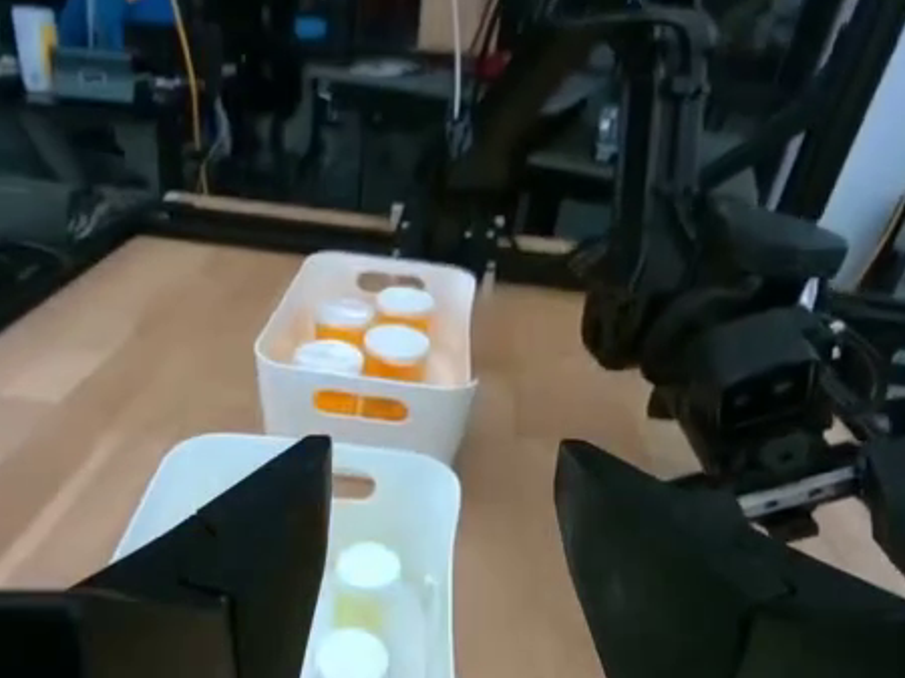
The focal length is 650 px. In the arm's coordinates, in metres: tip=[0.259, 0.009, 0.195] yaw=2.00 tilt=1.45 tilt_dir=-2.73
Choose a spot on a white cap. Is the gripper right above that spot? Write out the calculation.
White cap: at (352, 660)
Going straight down, the gripper lands: below the image
Gap right in the image ≈ -0.005 m
Gap up in the image ≈ 0.089 m
Image right, in the arm's axes = (cos(yaw), sin(yaw)) = (cos(2.00), sin(2.00)) = (-0.416, 0.909)
Image up, in the arm's axes = (-sin(yaw), cos(yaw)) = (-0.909, -0.416)
Move = gap right × image right + gap up × image up = -0.005 × (-0.416, 0.909) + 0.089 × (-0.909, -0.416) = (-0.079, -0.042) m
Target = tip + move = (0.259, 0.009) + (-0.079, -0.042) = (0.180, -0.033) m
Length of the move = √((-0.079)² + (-0.042)²) = 0.089 m
Lined up (within 0.02 m)? 0.089 ≥ 0.02, so no
